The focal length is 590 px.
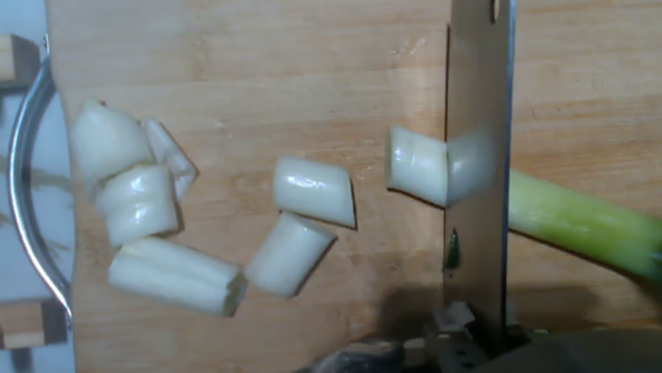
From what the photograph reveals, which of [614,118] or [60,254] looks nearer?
[614,118]

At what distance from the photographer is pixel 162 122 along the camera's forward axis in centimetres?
25.9

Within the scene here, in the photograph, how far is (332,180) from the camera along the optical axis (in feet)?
0.80

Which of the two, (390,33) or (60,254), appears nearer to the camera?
(390,33)

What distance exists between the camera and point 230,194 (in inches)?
10.16

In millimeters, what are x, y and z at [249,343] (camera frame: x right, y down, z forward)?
(-35, 68, 258)

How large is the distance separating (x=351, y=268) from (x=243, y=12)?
120 millimetres

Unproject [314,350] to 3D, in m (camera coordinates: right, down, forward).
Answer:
(-0.007, 0.072, 0.258)

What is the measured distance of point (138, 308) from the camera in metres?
0.26

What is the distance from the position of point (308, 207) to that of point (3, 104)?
14.9cm

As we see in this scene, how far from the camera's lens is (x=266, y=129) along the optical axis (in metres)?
0.26

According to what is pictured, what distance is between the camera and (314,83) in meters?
0.26

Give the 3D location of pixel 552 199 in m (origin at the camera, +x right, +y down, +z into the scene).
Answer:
(0.091, 0.005, 0.237)

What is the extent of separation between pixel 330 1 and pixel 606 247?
6.14 inches

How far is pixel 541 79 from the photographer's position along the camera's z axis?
10.02 inches

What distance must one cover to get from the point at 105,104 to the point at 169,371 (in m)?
0.12

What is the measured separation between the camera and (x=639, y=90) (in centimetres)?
25.4

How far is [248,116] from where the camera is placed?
0.846 feet

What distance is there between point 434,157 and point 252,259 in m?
0.09

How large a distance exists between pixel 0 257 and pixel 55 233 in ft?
0.09
